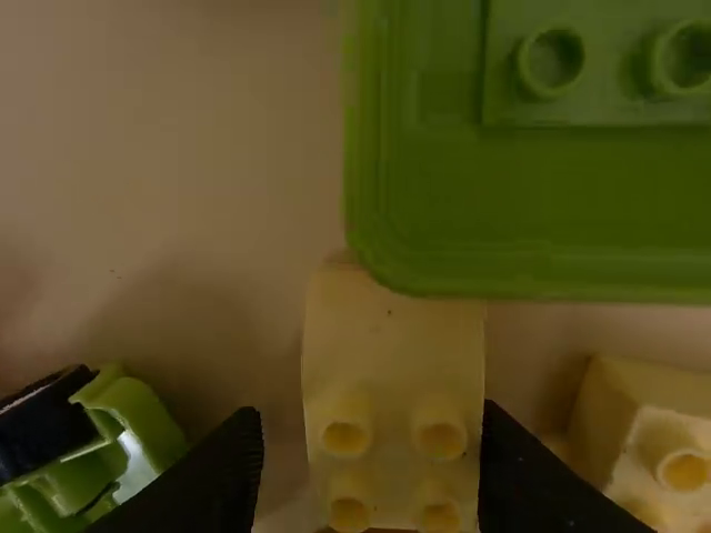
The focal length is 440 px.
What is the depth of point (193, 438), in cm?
10.9
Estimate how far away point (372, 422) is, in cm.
7.4
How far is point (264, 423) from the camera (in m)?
0.106
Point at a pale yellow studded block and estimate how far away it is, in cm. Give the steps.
Location: (393, 368)
Edge pixels: (302, 392), (483, 392)
Apparent span = 483 - 302 = 181 px
Real span: about 3.1 cm
Depth = focal length * real span / apparent span = 440 * 3.1 / 181 = 7.5 cm
